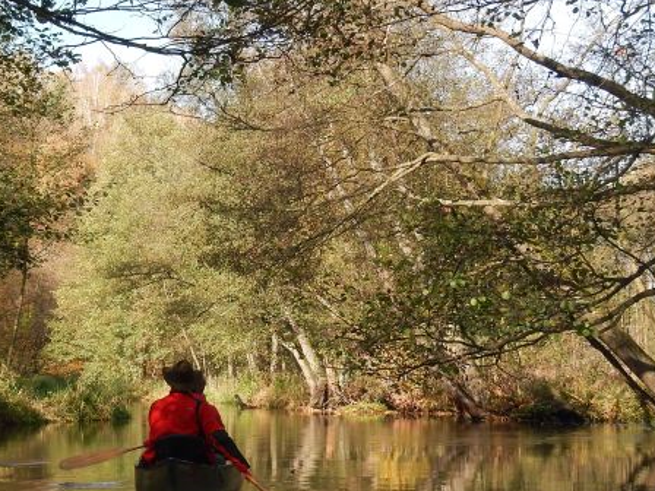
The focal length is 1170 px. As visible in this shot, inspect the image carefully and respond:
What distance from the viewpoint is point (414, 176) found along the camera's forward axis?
68.9 ft

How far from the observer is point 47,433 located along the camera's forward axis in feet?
81.2

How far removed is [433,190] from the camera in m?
19.1

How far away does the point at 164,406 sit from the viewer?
461 inches

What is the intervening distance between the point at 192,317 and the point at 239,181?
14.3m

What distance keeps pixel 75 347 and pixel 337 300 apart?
1143 inches

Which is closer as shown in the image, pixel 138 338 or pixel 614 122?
pixel 614 122

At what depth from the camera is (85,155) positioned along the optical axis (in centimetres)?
5362

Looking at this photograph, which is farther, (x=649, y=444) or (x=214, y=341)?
(x=214, y=341)

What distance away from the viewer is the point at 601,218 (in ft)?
45.1

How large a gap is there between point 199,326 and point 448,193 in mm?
21428

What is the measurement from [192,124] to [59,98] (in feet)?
44.8

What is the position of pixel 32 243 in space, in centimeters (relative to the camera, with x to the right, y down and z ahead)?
(-1044, -9, 4075)

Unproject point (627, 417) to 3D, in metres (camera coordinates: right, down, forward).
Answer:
(7.29, 4.20, 29.36)

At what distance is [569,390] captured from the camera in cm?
2982

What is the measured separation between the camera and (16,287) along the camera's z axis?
4579 centimetres

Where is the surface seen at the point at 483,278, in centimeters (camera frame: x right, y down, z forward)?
(177, 38, 1363)

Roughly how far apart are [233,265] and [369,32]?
325 inches

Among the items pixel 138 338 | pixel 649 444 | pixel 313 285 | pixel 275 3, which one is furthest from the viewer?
pixel 138 338

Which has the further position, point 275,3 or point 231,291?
point 231,291

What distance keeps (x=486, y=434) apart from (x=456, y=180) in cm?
834

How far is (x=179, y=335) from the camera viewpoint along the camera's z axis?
41889 mm

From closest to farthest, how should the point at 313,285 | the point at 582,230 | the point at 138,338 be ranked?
the point at 582,230 < the point at 313,285 < the point at 138,338
